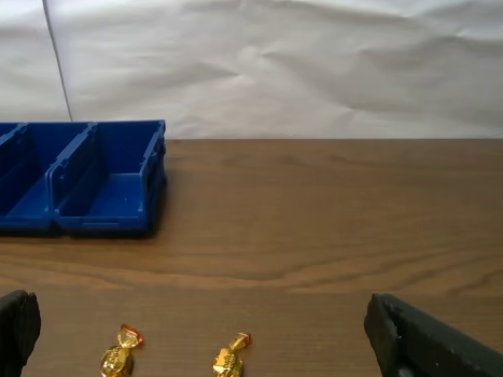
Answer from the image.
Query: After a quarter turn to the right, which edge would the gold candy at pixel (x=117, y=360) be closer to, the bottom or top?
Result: top
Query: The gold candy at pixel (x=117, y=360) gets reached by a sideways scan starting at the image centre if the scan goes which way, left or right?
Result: left
